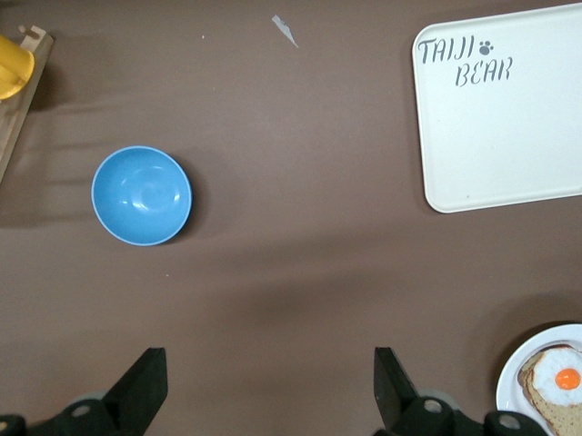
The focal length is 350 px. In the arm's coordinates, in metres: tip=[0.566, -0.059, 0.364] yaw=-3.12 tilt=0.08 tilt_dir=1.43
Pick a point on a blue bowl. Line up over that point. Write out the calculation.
Blue bowl: pixel (140, 190)
Spot straight below the gripper: (289, 223)
Gap right in the image ≈ -0.216 m
Gap up in the image ≈ 0.056 m
Image right, in the arm's axes = (cos(yaw), sin(yaw)) = (cos(-3.12), sin(-3.12)) = (-1.000, -0.022)
Image up, in the arm's axes = (-sin(yaw), cos(yaw)) = (0.022, -1.000)
Move = gap right * image right + gap up * image up = -0.216 * (-1.000, -0.022) + 0.056 * (0.022, -1.000) = (0.217, -0.051) m
New position = tip + move = (0.566, -0.059) + (0.217, -0.051) = (0.783, -0.110) m
Distance to move = sqrt(0.217^2 + (-0.051)^2) = 0.223 m
Lined up already (within 0.02 m)? 0.223 >= 0.02, so no
